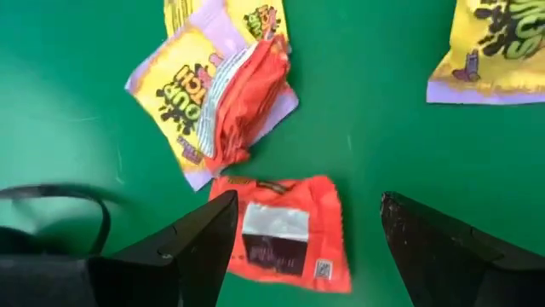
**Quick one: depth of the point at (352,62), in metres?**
About 0.136 metres.

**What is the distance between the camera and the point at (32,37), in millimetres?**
The camera is 235 millimetres from the point at (32,37).

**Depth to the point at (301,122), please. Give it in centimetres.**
Somewhere near 14.3 centimetres.

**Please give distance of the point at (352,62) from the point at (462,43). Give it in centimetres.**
About 4.6 centimetres.

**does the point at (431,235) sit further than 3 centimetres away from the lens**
Yes.

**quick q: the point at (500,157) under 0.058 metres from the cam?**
No.

